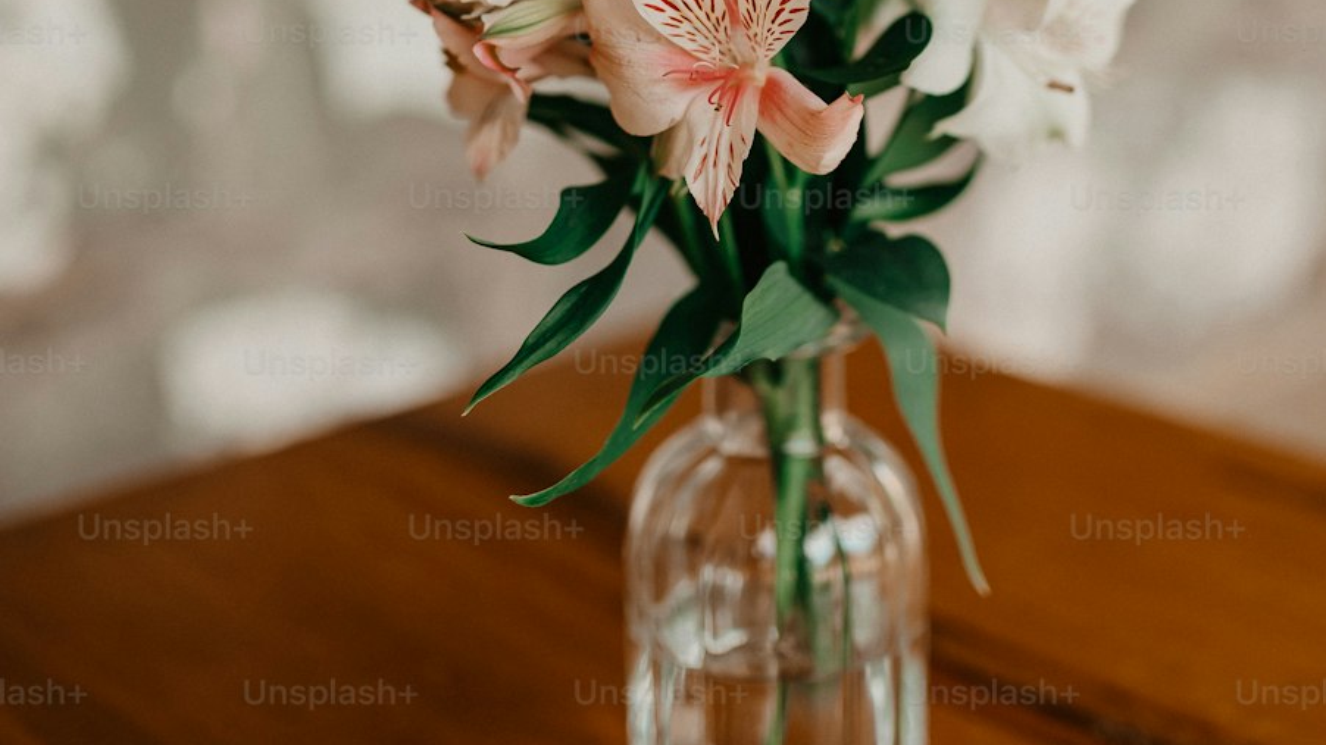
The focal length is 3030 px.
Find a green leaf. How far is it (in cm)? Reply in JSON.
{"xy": [918, 403], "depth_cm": 60.3}
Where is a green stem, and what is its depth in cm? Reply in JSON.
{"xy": [793, 519], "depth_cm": 61.7}
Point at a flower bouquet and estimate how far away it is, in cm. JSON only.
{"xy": [779, 172], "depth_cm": 59.5}
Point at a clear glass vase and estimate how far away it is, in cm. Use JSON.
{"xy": [776, 642], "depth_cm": 62.1}
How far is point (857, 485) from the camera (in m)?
0.630
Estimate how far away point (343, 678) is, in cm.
70.3
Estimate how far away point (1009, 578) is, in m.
0.750
